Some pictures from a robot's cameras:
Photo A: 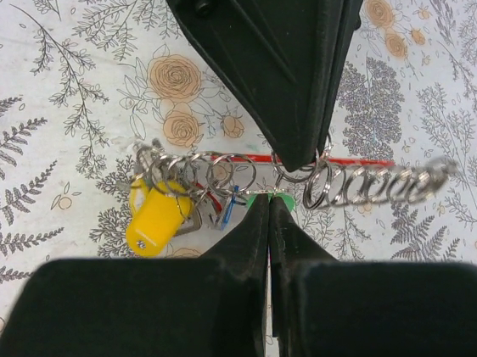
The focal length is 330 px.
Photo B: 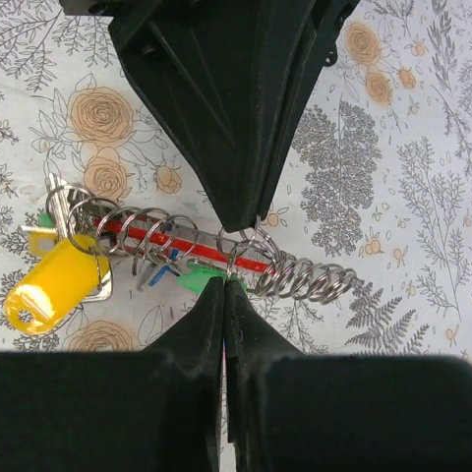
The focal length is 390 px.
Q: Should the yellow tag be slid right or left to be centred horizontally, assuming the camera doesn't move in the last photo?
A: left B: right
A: B
